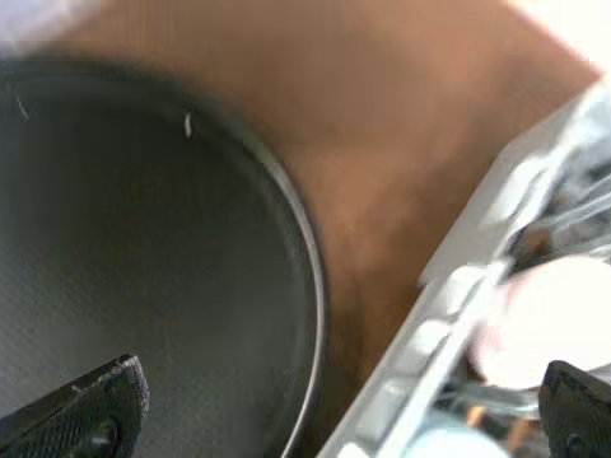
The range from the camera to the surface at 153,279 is 0.29 m.
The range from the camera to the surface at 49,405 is 0.07 m.
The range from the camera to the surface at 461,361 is 0.28 m.
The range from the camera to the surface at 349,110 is 0.35 m.
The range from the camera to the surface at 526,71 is 0.39 m.
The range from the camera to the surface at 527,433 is 0.27 m.
